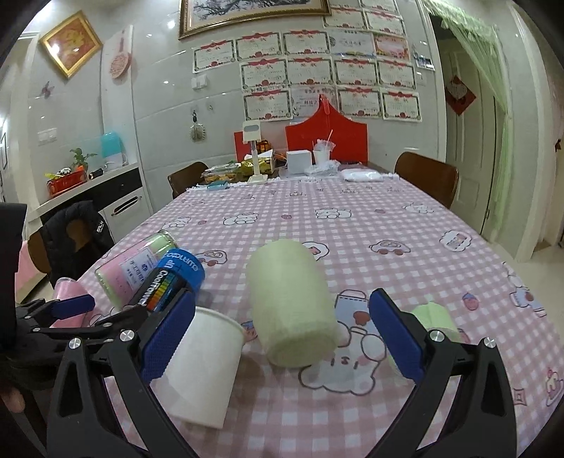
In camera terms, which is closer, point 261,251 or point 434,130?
point 261,251

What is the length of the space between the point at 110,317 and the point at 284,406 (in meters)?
0.149

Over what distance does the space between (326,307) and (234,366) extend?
0.086 m

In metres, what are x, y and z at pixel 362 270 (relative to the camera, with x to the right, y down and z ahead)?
(0.113, 0.056, 0.284)

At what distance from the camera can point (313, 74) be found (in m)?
0.998

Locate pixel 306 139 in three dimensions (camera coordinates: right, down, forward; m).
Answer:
(0.126, -0.442, 1.000)

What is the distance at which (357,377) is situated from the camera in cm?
14.9

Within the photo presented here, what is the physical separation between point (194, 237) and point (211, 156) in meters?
0.993

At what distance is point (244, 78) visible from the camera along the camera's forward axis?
1032mm

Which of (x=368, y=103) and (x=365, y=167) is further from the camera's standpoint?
(x=368, y=103)

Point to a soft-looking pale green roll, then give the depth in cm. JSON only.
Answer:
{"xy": [293, 307], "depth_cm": 15.3}

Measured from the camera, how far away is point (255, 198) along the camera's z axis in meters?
0.616

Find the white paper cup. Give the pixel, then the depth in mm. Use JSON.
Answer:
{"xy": [203, 366], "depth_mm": 124}

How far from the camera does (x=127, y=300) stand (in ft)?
0.754

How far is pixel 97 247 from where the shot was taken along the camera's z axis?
2.582ft

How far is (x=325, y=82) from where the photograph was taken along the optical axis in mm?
1017

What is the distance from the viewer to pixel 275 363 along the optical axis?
0.153 meters

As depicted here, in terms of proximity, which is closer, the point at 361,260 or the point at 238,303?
the point at 238,303

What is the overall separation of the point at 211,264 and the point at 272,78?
1154 mm
